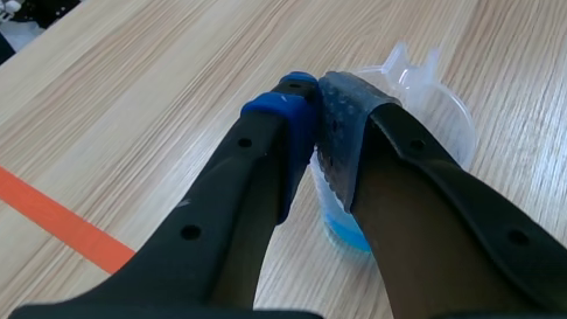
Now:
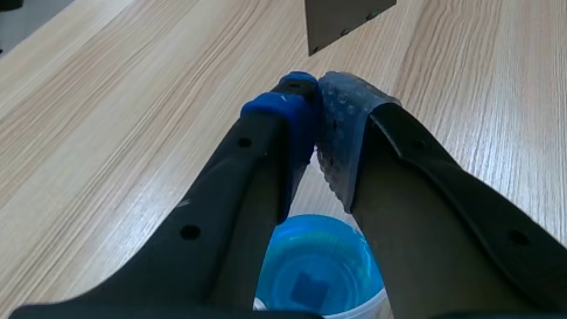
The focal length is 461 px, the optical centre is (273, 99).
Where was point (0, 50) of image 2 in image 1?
[78, 1]
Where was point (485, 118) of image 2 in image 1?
[558, 61]
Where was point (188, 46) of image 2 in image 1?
out of view
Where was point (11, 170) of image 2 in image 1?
[108, 84]
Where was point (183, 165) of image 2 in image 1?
[261, 88]
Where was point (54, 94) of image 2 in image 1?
[143, 23]
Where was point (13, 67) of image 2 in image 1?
out of view
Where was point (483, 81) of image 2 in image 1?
[559, 26]
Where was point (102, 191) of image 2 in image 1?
[187, 106]
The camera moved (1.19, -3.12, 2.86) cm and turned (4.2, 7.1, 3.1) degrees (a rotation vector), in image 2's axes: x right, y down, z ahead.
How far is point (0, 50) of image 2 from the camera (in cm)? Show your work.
Match in image 1: (78, 1)
Lens distortion: small
Corrected for the turn = (78, 1) rotated by (-4.2, -7.1, -3.1) degrees = (5, 44)
Disparity in y = 44 − 50 = -6 px, too small to triangulate
Estimated depth ≈ 180.6 cm
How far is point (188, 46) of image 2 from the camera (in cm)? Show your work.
Match in image 1: out of view, so can't triangulate
Estimated depth ≈ 48.6 cm
